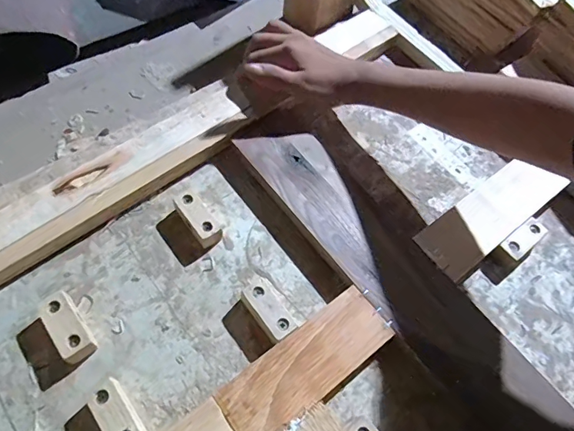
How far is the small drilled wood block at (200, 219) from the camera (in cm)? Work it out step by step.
Edges: (181, 195), (216, 243)
Real size ≈ 5.3 cm
Size in pixels = √((216 - 181)² + (243 - 195)²) = 59 px
Focal length ≈ 430 px
Depth = focal length · real size / size in pixels = 430 · 5.3 / 59 = 38.6 cm
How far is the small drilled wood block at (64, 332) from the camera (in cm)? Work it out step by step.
Edges: (49, 297), (84, 358)
Real size ≈ 5.4 cm
Size in pixels = √((84 - 49)² + (358 - 297)²) = 70 px
Depth = focal length · real size / size in pixels = 430 · 5.4 / 70 = 33.2 cm
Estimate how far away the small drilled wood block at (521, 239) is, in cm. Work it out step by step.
Edges: (508, 254), (540, 223)
Real size ≈ 4.2 cm
Size in pixels = √((540 - 508)² + (254 - 223)²) = 45 px
Depth = focal length · real size / size in pixels = 430 · 4.2 / 45 = 40.1 cm
